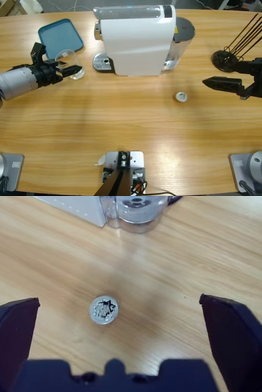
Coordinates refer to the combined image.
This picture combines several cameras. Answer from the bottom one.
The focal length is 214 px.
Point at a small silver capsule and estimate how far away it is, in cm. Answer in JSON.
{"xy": [103, 310], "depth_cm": 25.6}
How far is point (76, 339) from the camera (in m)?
0.278
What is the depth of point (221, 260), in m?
0.272
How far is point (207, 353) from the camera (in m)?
0.259
